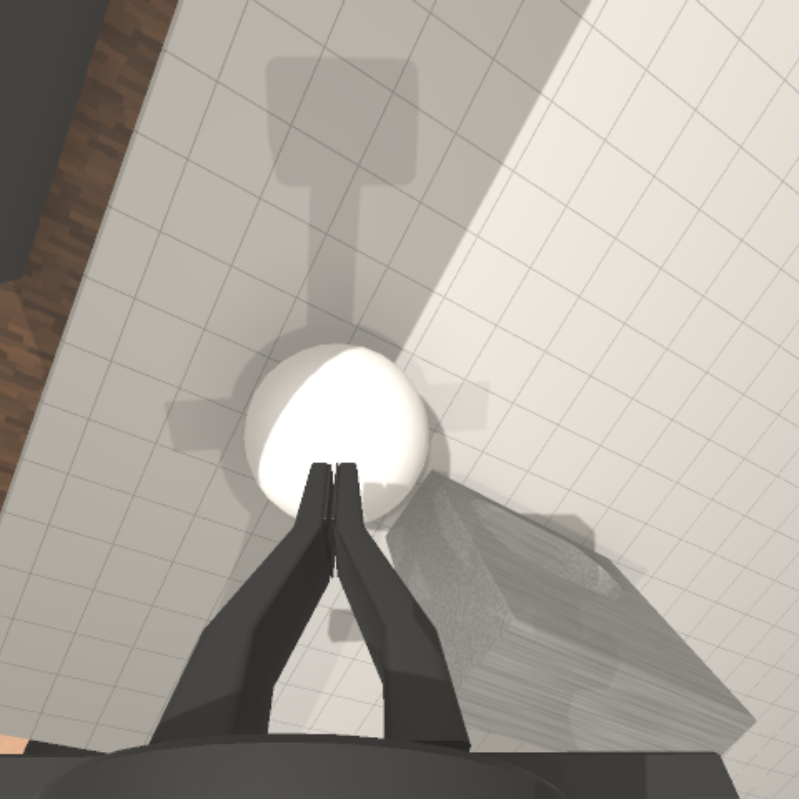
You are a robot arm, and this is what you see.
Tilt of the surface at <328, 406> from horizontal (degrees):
40
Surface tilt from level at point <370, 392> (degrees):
50
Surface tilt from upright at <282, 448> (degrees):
51
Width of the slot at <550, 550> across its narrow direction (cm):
4
